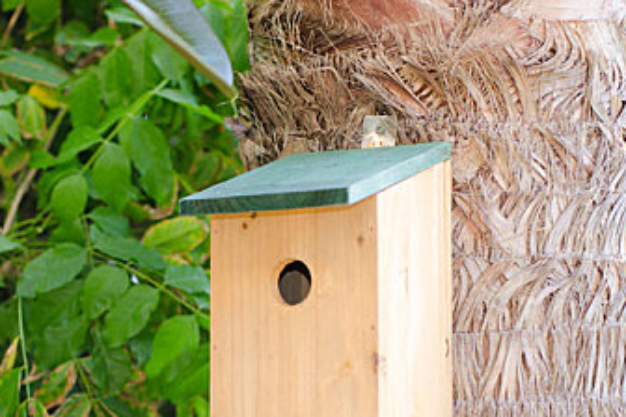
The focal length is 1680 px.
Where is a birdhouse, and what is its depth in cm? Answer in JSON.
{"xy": [330, 311], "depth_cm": 122.2}
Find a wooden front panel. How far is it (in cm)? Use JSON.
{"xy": [295, 347], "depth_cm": 123.7}
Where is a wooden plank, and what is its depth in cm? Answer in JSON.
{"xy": [414, 326], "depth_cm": 123.2}
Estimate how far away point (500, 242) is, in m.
1.269
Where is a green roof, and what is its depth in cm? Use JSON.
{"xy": [317, 179], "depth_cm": 117.9}
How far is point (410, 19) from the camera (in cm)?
126.6
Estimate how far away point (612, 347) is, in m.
1.273
